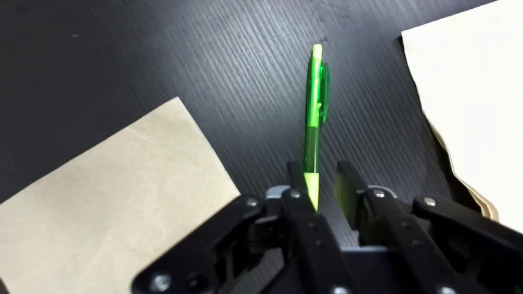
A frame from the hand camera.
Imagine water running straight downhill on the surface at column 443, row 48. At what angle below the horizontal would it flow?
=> about 1 degree
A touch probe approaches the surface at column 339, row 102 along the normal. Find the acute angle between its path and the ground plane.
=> about 90 degrees
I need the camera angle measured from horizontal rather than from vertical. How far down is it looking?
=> about 88 degrees
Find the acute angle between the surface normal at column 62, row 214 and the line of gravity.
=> about 1 degree
